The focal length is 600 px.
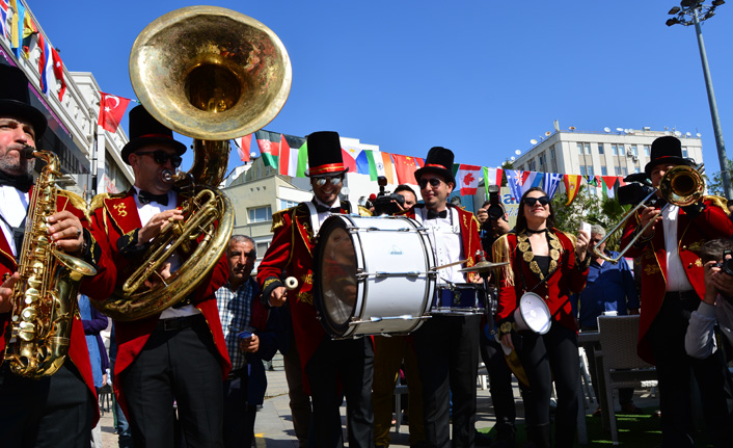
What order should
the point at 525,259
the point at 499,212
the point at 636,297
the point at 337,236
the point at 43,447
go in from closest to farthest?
1. the point at 43,447
2. the point at 337,236
3. the point at 525,259
4. the point at 499,212
5. the point at 636,297

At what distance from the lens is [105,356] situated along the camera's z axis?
22.4ft

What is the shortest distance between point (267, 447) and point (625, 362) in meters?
3.67

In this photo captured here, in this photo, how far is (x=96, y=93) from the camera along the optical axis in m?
41.0

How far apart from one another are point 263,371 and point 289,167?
9.53 m

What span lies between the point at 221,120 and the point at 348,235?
1.06 metres

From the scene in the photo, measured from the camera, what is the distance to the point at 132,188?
3750 mm

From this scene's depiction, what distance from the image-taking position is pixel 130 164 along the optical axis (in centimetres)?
381

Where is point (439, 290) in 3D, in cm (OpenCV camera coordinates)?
(52, 47, 426)

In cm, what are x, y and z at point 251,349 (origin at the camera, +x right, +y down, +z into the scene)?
(-85, 93, 445)

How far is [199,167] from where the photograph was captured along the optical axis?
3.77m

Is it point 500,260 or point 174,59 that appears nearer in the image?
point 174,59

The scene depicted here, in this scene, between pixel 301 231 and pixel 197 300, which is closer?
pixel 197 300

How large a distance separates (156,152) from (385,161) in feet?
40.6

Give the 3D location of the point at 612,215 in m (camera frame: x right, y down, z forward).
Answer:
(12.67, -0.43, 30.84)

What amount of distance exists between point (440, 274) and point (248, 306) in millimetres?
1735

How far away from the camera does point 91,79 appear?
40531mm

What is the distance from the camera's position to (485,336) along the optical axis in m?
6.29

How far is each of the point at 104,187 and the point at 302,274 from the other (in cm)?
3721

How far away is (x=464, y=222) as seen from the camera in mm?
5027

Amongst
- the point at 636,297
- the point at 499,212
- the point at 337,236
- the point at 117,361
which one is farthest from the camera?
the point at 636,297

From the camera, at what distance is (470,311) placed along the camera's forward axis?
13.9ft
